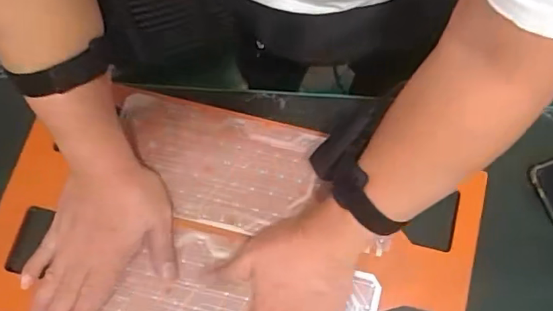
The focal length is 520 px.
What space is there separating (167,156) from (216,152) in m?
0.047

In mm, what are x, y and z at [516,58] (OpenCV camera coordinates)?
(137, -55, 285)

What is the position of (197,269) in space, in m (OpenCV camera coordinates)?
(-0.071, 0.105, 0.483)

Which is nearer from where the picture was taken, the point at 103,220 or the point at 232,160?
the point at 103,220

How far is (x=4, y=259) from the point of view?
1.658 feet

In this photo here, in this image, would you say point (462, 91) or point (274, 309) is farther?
point (274, 309)

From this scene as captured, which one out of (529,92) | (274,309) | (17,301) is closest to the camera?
(529,92)

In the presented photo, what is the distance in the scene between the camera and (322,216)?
421mm

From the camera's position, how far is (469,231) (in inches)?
18.68

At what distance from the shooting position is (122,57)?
44.5 centimetres

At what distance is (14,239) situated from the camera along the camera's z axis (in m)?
0.510

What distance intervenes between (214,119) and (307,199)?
0.126 metres

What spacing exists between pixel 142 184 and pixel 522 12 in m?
0.340

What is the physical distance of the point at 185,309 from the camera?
47.3 cm

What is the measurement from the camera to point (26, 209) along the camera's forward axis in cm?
53.4

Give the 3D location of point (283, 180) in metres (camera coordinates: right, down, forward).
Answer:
(0.008, 0.025, 0.502)

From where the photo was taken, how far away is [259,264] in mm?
453

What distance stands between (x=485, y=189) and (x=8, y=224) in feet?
1.500

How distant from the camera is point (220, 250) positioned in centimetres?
48.5

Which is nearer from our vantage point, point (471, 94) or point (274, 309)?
point (471, 94)

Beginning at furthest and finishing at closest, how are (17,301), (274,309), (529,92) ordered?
(17,301), (274,309), (529,92)

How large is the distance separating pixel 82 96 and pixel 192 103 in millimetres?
127

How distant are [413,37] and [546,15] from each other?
342 millimetres
